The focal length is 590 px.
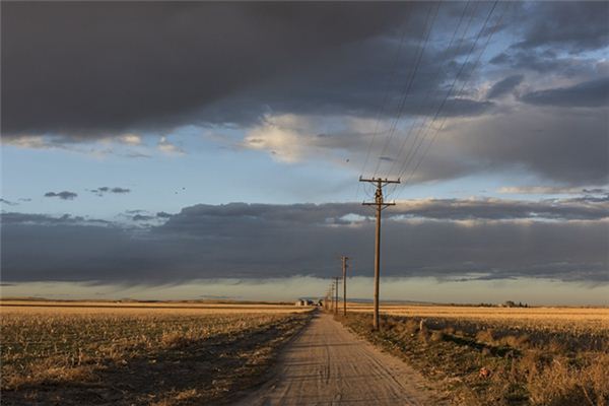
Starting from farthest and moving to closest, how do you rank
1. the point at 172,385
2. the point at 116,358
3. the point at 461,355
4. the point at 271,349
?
the point at 271,349 → the point at 461,355 → the point at 116,358 → the point at 172,385

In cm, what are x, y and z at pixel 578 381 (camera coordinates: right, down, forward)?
(530, 345, 1136)

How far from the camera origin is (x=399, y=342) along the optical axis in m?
31.0

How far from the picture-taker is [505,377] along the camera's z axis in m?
15.1

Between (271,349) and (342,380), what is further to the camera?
(271,349)

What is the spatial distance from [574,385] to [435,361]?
374 inches

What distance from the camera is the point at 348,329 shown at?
159 ft

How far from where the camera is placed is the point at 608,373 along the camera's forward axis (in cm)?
1191

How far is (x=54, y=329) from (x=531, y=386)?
39.9 m

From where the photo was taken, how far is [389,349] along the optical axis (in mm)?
26781

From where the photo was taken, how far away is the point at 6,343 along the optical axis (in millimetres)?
31141

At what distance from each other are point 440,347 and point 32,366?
16718 millimetres

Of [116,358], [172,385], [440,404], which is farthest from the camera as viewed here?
[116,358]

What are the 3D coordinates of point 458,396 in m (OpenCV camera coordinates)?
(3.39, 4.26, 12.91)

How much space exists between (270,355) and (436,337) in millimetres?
10214

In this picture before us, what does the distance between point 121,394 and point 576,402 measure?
378 inches

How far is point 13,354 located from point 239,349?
31.1ft

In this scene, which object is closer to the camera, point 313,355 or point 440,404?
point 440,404

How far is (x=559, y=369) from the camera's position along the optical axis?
12.4 m

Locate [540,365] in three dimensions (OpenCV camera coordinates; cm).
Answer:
(657, 454, 1633)

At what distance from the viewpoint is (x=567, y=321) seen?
255ft

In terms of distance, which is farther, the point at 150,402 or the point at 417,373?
the point at 417,373

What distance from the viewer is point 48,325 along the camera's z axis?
163ft
